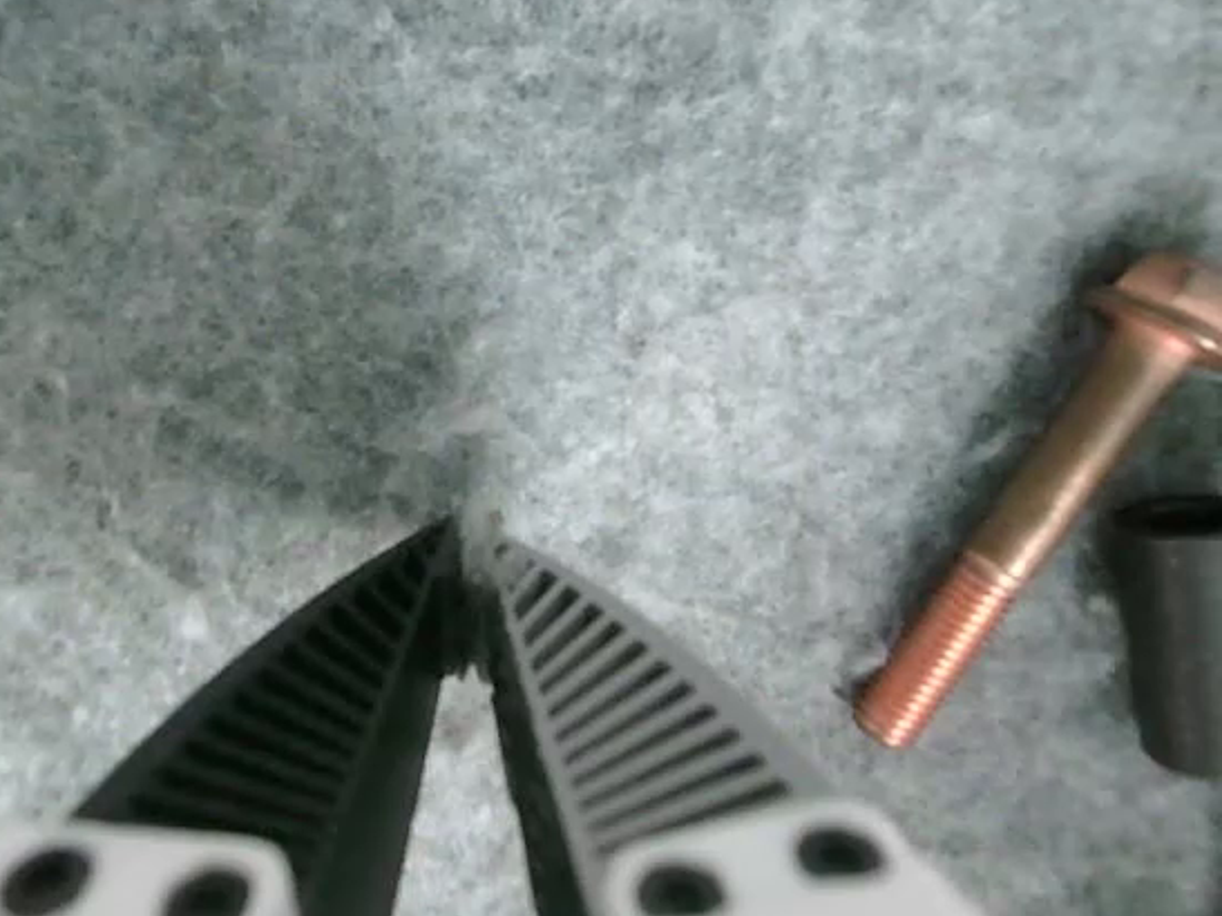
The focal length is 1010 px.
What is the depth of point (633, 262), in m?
0.136
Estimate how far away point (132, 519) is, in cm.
14.0
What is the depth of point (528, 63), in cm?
13.2
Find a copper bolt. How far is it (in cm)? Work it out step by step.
Pixel: (1042, 510)
Edges: (865, 682), (1210, 266)
Apparent size = √((1210 - 865)² + (682 - 266)²) = 540 px
Physical size ≈ 7.1 cm
Depth = focal length · physical size / apparent size = 1010 · 7.1 / 540 = 13.3 cm
